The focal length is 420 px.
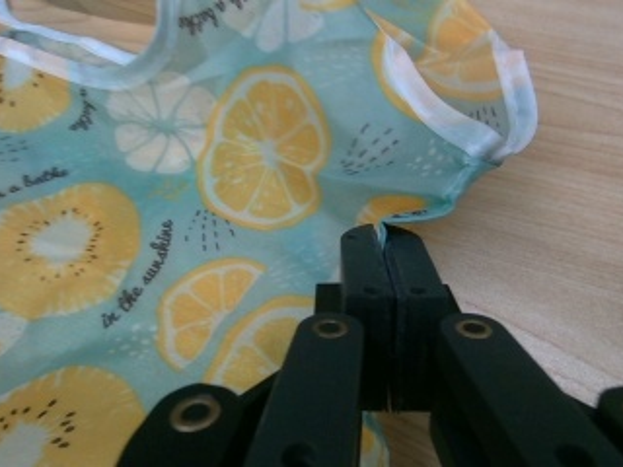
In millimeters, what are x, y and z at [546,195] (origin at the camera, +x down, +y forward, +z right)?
(-11, 115, 67)

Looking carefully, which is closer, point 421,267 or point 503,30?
point 421,267

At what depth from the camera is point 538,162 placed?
119 millimetres

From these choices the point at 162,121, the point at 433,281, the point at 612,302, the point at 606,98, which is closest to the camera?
the point at 433,281

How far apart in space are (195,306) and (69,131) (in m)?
0.090

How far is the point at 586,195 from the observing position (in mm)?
113

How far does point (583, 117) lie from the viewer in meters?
0.121

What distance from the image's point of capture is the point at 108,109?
154 mm

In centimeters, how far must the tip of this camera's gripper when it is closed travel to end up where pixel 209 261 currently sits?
4.3

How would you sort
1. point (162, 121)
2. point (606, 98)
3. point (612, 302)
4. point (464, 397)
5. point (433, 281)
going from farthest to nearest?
point (162, 121) → point (606, 98) → point (612, 302) → point (433, 281) → point (464, 397)

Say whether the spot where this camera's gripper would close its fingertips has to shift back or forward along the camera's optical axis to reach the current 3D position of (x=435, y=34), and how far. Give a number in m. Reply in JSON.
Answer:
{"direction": "forward", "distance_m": 0.021}

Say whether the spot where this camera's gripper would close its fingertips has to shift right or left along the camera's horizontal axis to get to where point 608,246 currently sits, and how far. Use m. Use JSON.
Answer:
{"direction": "right", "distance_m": 0.062}

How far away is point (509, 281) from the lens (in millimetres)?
109

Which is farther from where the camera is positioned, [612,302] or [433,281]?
[612,302]

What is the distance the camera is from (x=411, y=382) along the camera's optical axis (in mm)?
79

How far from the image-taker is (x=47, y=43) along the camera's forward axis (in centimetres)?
17.7

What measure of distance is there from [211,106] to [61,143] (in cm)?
5.4

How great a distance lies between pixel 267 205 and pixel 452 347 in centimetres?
6.8

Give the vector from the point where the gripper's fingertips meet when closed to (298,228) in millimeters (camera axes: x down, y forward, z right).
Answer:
(-8, 1, -20)

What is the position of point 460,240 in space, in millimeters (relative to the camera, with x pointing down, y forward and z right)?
(2, 116, 42)

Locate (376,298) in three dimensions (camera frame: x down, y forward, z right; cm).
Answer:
(1.2, 7.8, 1.2)

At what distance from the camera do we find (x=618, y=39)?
0.128 meters

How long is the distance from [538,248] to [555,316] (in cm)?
1.9

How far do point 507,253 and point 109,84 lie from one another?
148mm

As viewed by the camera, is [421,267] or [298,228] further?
[298,228]

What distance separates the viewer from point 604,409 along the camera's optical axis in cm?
5.3

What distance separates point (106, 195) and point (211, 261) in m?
0.047
